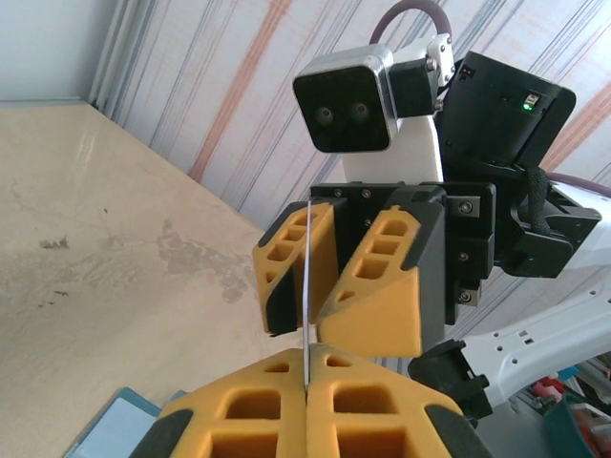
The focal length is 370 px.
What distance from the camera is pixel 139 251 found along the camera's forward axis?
1.627 ft

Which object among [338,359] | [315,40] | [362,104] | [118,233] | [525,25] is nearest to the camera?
[338,359]

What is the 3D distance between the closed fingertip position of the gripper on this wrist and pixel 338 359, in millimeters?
15

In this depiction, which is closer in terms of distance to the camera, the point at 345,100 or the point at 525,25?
the point at 345,100

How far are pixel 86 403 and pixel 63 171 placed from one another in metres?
0.358

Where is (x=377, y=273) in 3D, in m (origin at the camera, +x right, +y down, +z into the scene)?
(0.028, 0.017, 0.138)

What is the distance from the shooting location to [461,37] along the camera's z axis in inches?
22.81

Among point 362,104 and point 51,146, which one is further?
point 51,146

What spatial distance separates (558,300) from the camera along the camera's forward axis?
677 millimetres

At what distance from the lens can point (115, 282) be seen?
0.436 meters

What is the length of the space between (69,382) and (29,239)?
0.602 feet

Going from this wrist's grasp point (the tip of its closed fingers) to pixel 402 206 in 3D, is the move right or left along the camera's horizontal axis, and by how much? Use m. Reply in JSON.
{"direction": "right", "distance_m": 0.043}

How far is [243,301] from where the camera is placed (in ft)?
1.743

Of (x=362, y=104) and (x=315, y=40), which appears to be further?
(x=315, y=40)

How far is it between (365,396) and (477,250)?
0.120 meters

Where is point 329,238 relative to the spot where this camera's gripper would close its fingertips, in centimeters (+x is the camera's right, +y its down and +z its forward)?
(1.2, -2.9, 8.0)

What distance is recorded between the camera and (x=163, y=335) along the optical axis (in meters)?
0.416

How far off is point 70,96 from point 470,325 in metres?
0.960

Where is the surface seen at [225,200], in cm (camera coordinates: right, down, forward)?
(-16.2, -5.5, 79.4)

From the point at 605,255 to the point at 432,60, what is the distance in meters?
0.259

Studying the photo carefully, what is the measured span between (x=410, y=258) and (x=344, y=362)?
6.2 centimetres

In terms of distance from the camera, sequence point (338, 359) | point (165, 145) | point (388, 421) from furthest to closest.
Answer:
point (165, 145), point (338, 359), point (388, 421)

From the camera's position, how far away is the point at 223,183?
0.783 meters

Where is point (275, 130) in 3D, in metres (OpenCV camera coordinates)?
(-0.051, -0.186, 0.719)

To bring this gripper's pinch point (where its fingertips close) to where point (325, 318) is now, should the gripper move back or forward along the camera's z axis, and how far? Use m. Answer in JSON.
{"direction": "forward", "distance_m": 0.028}

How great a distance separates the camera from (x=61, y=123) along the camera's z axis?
2.063 feet

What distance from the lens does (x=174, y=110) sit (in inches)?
29.97
